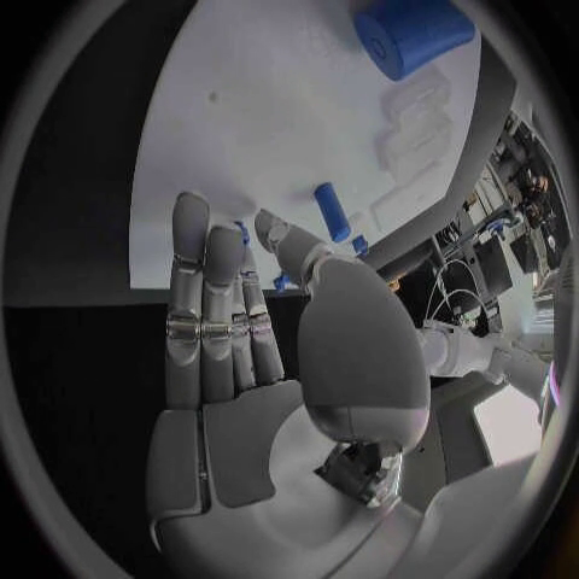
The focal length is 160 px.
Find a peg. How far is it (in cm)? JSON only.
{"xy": [332, 211], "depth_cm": 11.2}
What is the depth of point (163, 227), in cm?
9.9
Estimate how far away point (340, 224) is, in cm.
10.9
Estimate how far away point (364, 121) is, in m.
0.081
